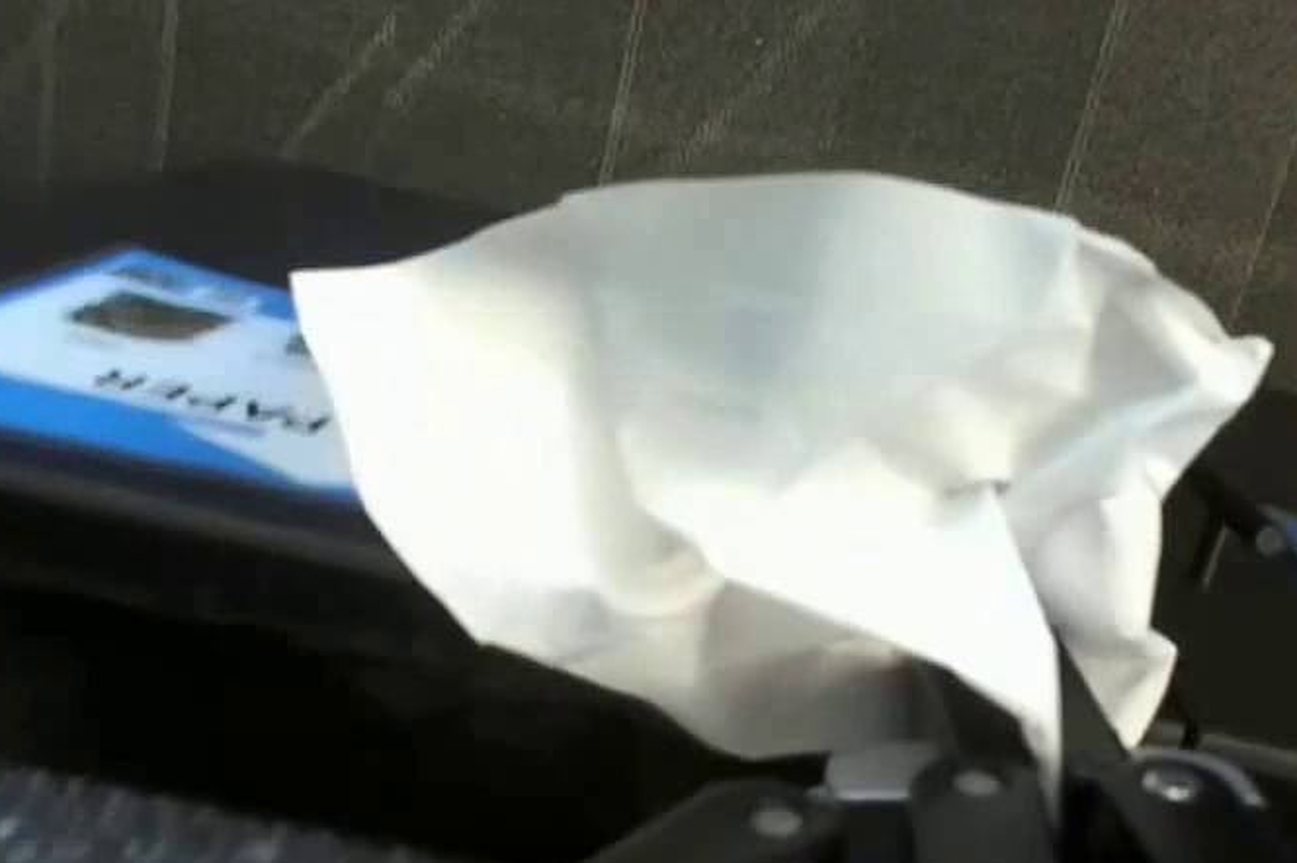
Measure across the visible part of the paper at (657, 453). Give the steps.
Real span ≈ 9.0 cm
Opposite edges: (336, 426), (1165, 496)
Span in pixels = √((1165 - 336)² + (496 - 426)²) = 832 px
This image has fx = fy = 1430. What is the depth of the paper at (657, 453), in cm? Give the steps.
Depth = focal length × real span / span in pixels = 1430 × 9.0 / 832 = 15.5 cm
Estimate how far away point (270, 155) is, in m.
0.992
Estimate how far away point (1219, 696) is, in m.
0.391
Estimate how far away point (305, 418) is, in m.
0.427
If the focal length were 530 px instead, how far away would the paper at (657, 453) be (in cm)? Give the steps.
Depth = focal length × real span / span in pixels = 530 × 9.0 / 832 = 5.7 cm
